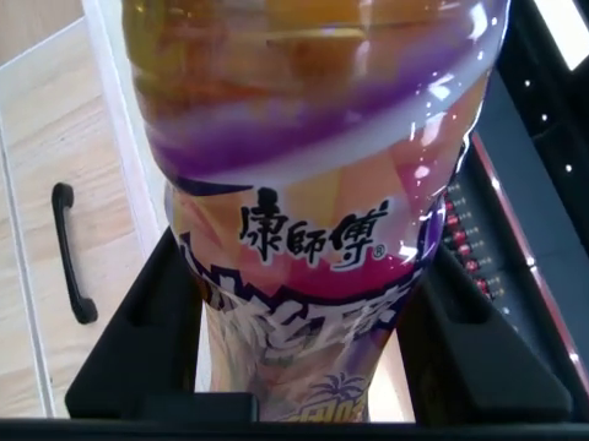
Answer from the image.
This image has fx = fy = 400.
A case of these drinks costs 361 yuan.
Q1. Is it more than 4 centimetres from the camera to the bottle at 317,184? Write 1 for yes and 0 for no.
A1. 1

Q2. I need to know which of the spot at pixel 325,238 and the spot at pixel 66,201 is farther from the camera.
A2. spot at pixel 66,201

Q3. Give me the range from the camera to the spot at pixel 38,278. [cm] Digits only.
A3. 36.2

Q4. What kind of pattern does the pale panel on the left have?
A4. Light wood grain

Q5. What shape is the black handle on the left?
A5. It is a long, slim bar with thicker, rounded ends.

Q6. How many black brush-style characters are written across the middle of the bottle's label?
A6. There are three black characters.

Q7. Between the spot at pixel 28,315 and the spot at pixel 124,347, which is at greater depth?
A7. spot at pixel 28,315

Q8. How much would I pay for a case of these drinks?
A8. A case costs 361 yuan.

